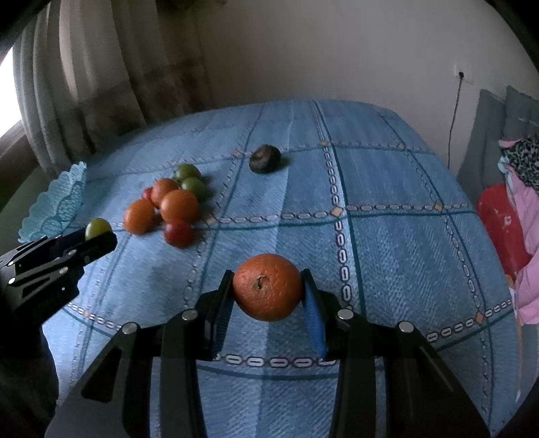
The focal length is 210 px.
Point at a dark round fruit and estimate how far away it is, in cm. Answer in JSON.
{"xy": [264, 160], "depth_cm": 24.0}
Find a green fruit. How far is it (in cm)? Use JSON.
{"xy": [193, 184], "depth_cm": 22.3}
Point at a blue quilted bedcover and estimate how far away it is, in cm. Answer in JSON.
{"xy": [362, 206], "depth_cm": 18.8}
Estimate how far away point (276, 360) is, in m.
0.115
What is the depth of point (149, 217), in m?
0.206
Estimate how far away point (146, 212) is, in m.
0.204
